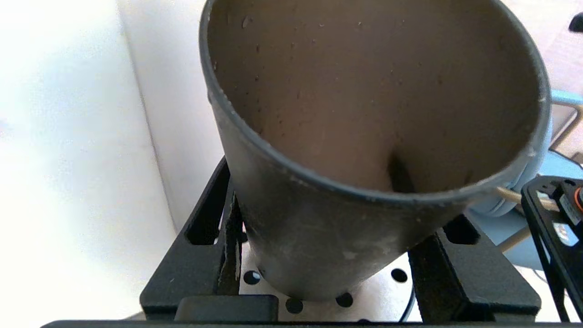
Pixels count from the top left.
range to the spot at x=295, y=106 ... 160 millimeters.
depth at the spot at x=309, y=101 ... 161 millimeters.
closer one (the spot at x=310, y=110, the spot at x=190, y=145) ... The spot at x=190, y=145.
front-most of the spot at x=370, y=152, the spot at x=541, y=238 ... The spot at x=370, y=152.
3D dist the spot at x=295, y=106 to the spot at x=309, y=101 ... 8 millimeters.
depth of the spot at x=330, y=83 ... 155 millimeters.
